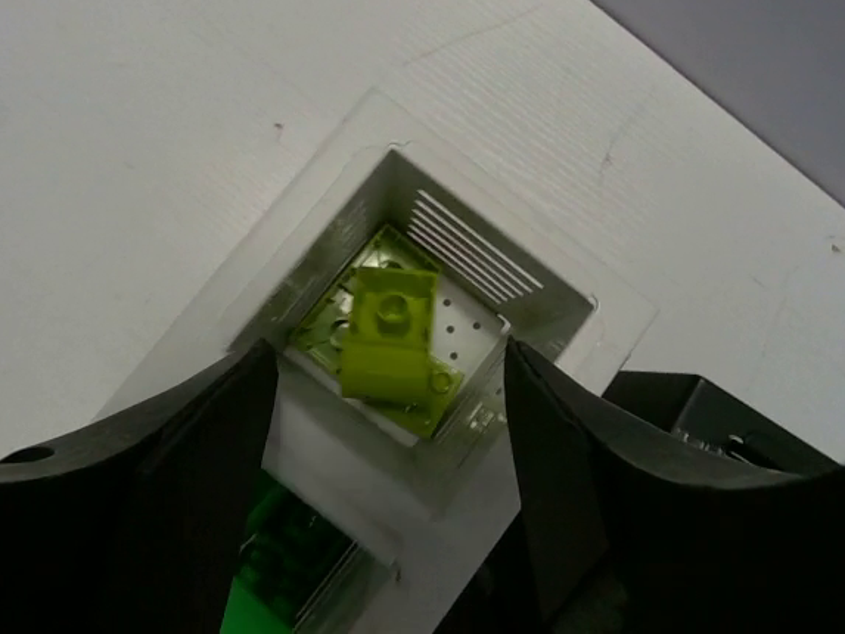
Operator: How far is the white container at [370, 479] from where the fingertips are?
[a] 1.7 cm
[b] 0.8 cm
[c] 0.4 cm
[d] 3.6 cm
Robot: d
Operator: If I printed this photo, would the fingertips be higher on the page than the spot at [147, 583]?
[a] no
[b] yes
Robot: b
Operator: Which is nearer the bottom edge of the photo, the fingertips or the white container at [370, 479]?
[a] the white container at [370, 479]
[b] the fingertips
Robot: a
